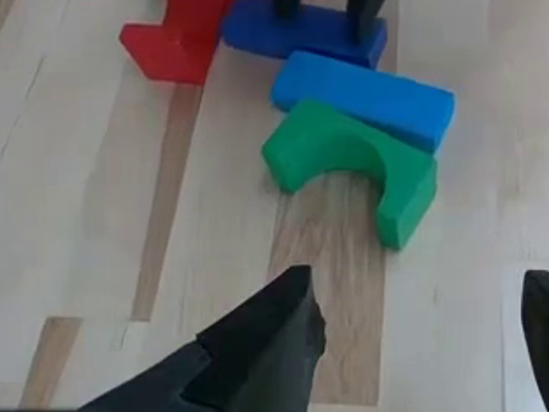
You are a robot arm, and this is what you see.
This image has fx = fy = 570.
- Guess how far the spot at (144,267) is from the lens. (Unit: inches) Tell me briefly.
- Approximately 9.6 inches.
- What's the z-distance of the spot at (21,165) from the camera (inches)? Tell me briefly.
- Roughly 11.1 inches from the viewpoint.
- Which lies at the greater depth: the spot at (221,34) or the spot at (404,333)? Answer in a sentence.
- I'd go with the spot at (221,34).
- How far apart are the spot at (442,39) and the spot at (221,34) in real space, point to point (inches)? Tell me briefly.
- ~4.2 inches
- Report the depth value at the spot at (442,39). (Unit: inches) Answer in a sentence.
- Its depth is about 10.0 inches.
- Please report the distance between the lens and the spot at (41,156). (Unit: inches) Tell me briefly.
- 11.1 inches, roughly.
